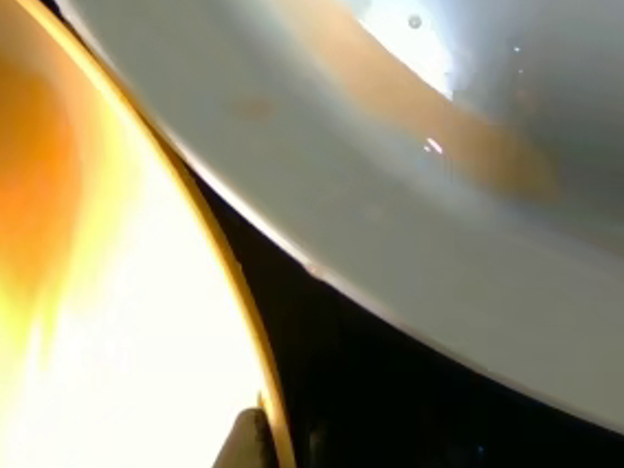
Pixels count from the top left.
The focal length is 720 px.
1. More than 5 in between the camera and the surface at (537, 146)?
no
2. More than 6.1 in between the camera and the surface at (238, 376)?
no
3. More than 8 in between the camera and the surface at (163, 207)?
no
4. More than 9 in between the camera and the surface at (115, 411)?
no
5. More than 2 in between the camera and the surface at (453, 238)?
yes
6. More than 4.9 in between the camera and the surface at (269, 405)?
no
